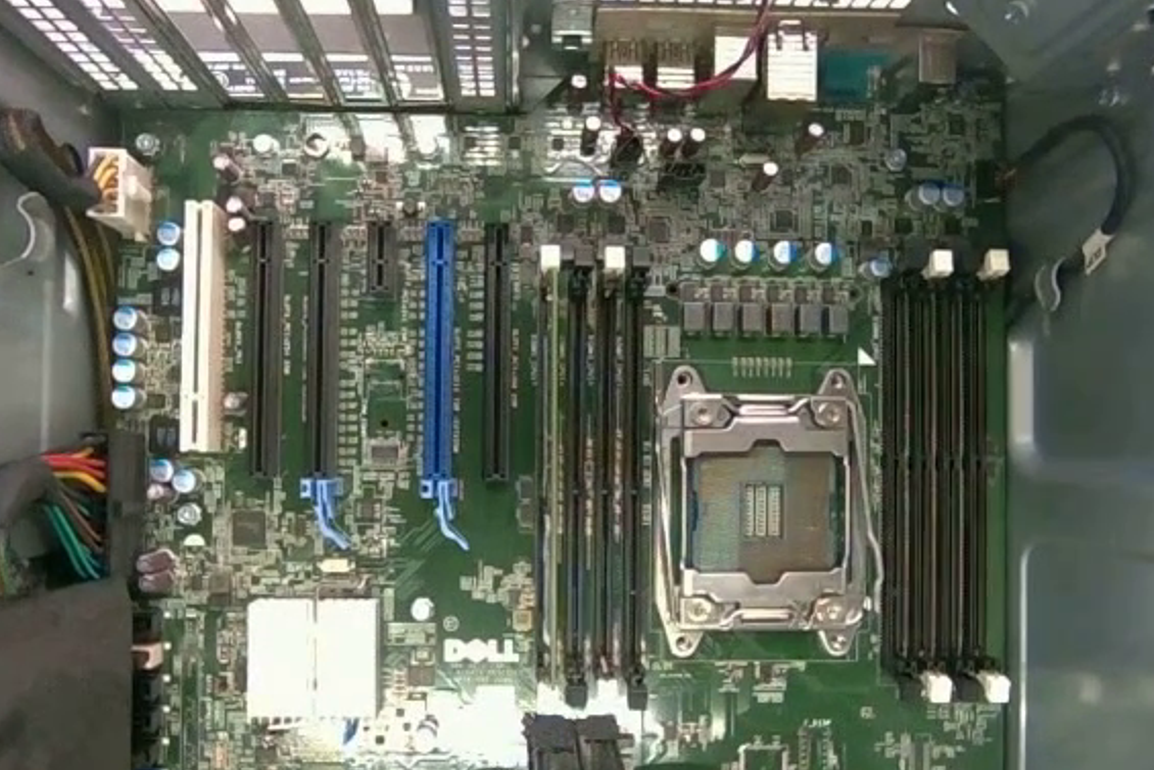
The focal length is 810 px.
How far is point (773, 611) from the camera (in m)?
0.28
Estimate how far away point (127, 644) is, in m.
0.26
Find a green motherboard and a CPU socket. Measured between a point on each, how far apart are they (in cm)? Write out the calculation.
Green motherboard: pixel (450, 523), depth ≈ 28.3 cm
CPU socket: pixel (764, 536), depth ≈ 28.7 cm
Difference in the image plane ≈ 11.2 cm
Depth difference = 28.7 - 28.3 = 0.4 cm
Distance = √(difference in the image plane² + depth difference²) = √(11.2² + 0.4²) = 11.2 cm
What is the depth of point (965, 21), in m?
0.25
